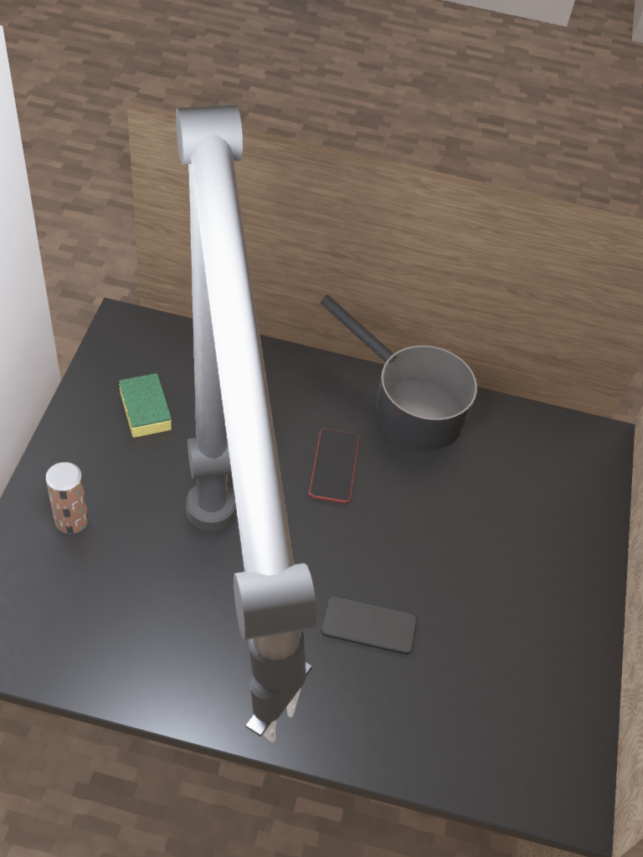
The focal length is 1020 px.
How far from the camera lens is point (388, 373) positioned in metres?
1.857

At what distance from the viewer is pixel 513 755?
150.5 centimetres

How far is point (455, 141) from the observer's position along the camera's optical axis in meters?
3.457

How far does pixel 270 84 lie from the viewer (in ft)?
11.663

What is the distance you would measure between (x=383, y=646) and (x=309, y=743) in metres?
0.191

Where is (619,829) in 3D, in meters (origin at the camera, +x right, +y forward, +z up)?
(0.416, 1.429, -0.561)

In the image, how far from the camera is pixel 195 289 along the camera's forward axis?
133.0 centimetres

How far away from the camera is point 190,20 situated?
3744 mm

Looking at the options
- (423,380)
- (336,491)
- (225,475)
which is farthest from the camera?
(423,380)

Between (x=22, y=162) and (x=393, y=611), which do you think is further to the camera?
(x=22, y=162)

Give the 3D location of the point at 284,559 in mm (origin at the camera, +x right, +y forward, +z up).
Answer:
(-35, 972, -124)

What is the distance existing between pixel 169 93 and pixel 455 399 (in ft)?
6.728

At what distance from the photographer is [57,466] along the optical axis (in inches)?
61.93

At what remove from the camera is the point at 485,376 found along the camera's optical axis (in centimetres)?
221.0

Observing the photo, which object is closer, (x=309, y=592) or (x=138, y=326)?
(x=309, y=592)

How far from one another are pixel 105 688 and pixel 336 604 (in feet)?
1.231

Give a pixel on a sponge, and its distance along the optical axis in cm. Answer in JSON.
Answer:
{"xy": [145, 405], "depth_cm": 178.6}

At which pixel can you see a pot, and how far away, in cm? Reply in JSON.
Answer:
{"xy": [417, 389], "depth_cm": 190.8}

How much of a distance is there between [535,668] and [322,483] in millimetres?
462
